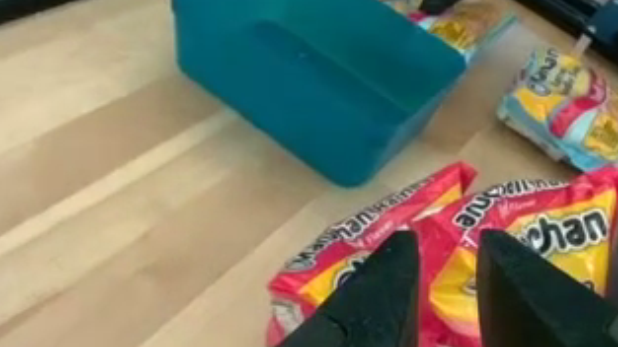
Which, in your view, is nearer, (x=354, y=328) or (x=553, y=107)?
(x=354, y=328)

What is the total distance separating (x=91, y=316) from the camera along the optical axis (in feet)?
1.083

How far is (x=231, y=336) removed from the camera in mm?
340

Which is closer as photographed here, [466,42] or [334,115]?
[334,115]

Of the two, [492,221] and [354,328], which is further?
[492,221]

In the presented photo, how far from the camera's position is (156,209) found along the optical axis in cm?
38.3

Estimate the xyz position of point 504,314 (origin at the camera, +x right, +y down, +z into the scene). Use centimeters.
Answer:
(2.6, 1.9, 8.5)

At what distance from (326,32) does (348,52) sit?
24mm

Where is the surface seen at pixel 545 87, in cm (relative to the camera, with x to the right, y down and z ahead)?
(19.5, -7.0, 50.4)

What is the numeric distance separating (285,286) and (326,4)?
1.022 ft

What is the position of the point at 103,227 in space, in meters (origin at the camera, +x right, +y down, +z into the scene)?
(-0.111, 0.029, 0.366)

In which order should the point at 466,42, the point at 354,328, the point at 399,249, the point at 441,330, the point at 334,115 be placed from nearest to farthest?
the point at 354,328 → the point at 399,249 → the point at 441,330 → the point at 334,115 → the point at 466,42

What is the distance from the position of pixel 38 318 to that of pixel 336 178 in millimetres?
190

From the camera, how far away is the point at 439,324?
0.750 feet

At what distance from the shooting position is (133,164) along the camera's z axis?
0.402 meters

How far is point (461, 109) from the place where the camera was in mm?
525

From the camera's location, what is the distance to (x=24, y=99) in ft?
1.365

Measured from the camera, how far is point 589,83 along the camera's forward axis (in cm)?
51.6

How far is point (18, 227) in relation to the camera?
0.354 metres

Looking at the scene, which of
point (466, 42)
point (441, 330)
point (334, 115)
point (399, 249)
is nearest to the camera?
point (399, 249)

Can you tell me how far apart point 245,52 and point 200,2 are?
0.058m

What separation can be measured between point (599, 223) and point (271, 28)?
338 mm

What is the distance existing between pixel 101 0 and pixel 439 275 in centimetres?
38.7
